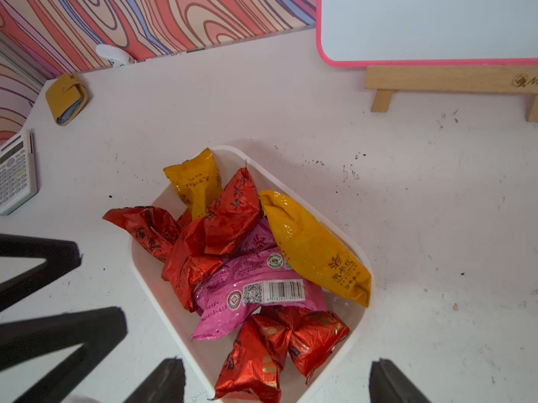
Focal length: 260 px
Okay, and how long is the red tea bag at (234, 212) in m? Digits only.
0.079
